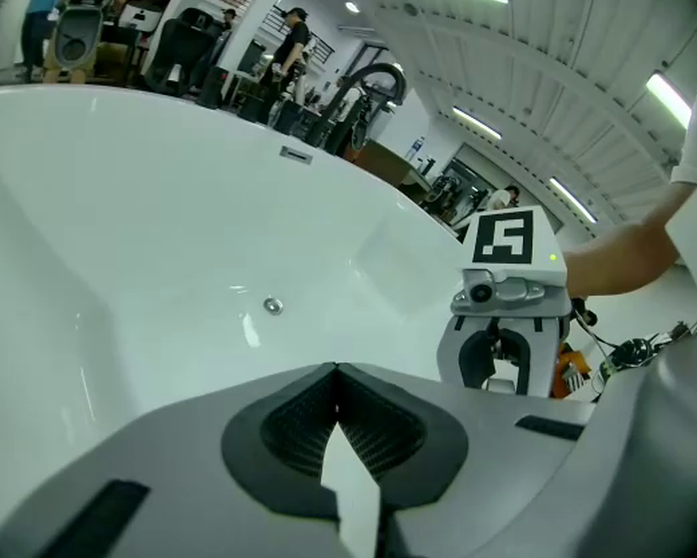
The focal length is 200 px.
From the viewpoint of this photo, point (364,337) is 784 mm away.
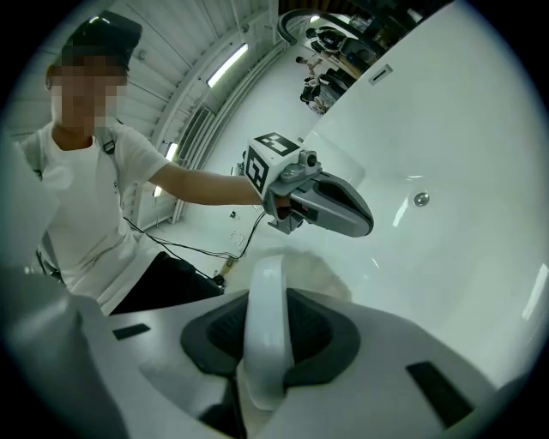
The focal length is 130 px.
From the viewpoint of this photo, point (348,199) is 156 mm away.
